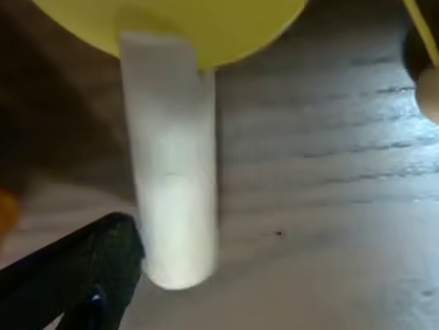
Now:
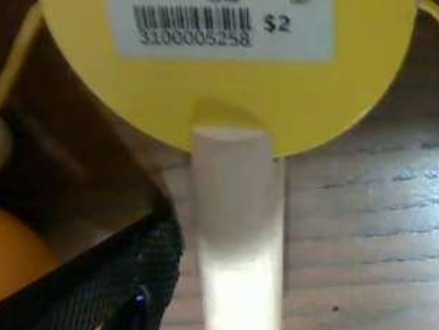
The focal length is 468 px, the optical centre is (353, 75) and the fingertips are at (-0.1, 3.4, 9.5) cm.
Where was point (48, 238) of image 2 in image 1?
out of view
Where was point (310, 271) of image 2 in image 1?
[247, 195]
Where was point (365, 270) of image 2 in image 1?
[302, 192]
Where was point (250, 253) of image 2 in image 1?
[181, 175]
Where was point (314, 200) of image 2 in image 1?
[250, 120]
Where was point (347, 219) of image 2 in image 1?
[282, 140]
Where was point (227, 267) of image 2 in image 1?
[160, 193]
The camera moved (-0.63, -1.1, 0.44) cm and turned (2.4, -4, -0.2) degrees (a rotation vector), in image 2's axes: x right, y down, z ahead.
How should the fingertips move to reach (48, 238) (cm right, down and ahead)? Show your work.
Match in image 1: out of view, so can't triangulate
Depth by eye ≈ 9.5 cm
Right of the camera = (x - centre x) * depth / focal length = (48 - 353) * 9.5 / 468 = -6.2 cm
Down from the camera = (y - centre y) * depth / focal length = (238 - 75) * 9.5 / 468 = 3.3 cm
Offset = (right, down, depth) - fingertips = (-6.2, 3.3, 9.5) - (-0.1, 3.4, 9.5) = (-6.1, -0.1, 0.0) cm
Between the fingers? no
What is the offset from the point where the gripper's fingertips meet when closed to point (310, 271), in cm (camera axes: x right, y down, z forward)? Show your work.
Match in image 1: (247, 195)
Lens distortion: small
Corrected for the turn = (247, 195) rotated by (-2.4, 4, 0.2) degrees = (279, 214)
Parallax in y = 214 - 271 = -57 px
Pixels from centre = 214 - 75 = 139 px
Depth = (focal length * move down - pixels from centre * move ahead) / parallax = (468 * (-1.1) - 139 * 0.44) / (-57) = (-514.8 - 61.16) / (-57) = -575.96 / (-57) = 10.1 cm
Right of the camera = (x - centre x) * depth / focal length = (310 - 353) * 10.1 / 468 = -0.9 cm
Down from the camera = (y - centre y) * depth / focal length = (271 - 75) * 10.1 / 468 = 4.2 cm
Offset = (right, down, depth) - fingertips = (-0.9, 4.2, 10.1) - (-0.1, 3.4, 9.5) = (-0.8, 0.8, 0.6) cm
Between the fingers? maybe
